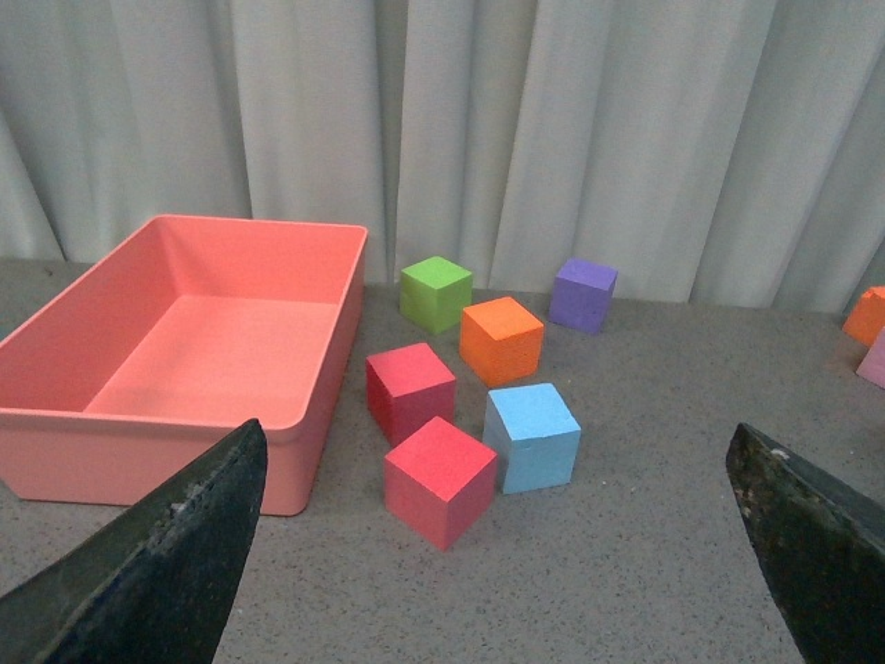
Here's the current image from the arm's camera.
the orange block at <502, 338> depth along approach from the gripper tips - 38.1 centimeters
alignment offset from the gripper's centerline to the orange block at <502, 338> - 4.9 centimeters to the right / 19.6 centimeters down
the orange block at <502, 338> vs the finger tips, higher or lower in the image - higher
